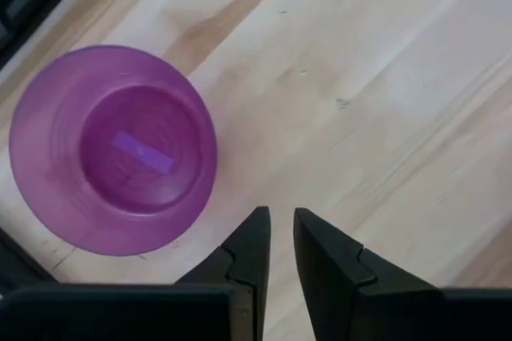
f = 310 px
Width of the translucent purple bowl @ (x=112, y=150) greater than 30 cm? no
